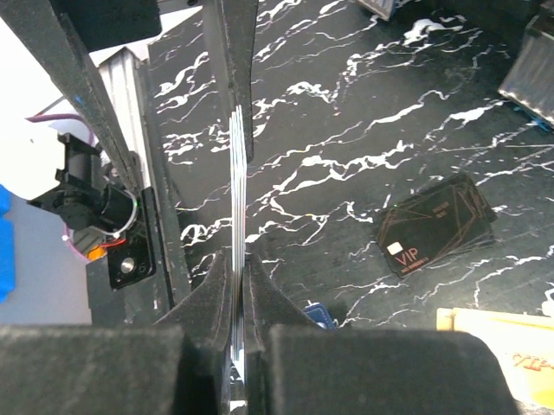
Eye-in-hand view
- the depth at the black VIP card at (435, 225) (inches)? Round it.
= 13
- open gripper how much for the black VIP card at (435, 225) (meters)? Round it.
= 0.06
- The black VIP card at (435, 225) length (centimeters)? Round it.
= 10
